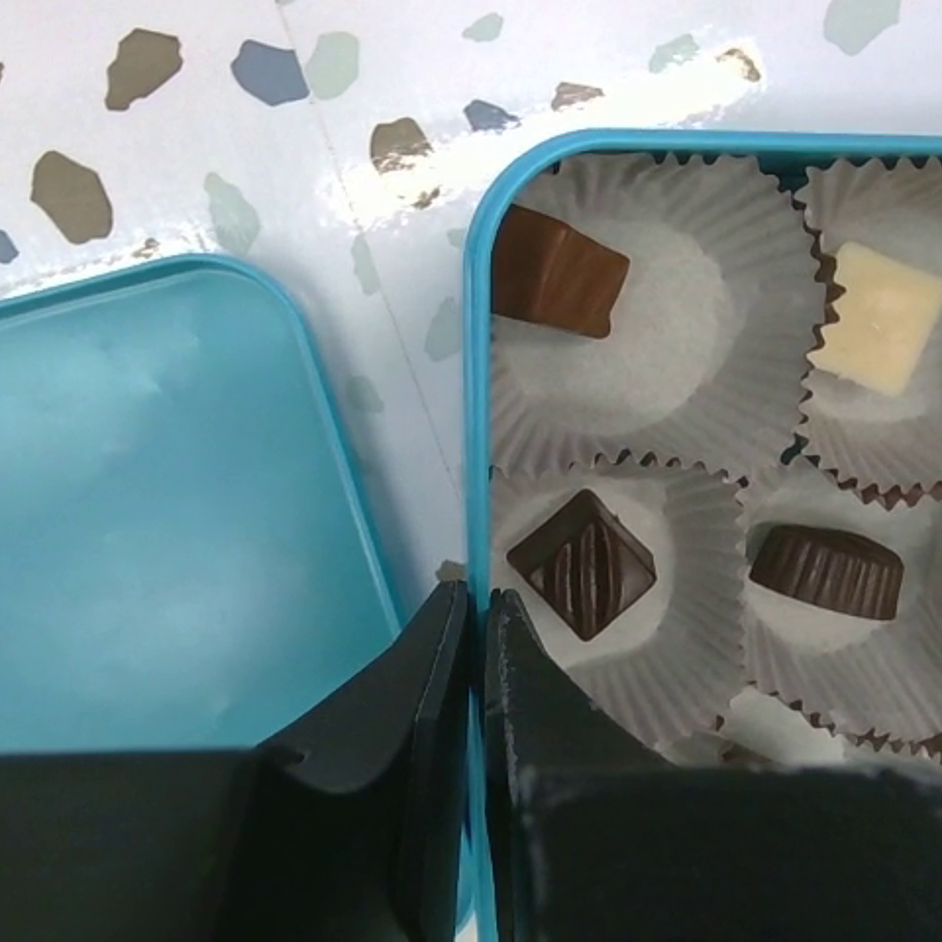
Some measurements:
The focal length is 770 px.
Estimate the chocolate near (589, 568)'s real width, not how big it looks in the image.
2.7 cm.
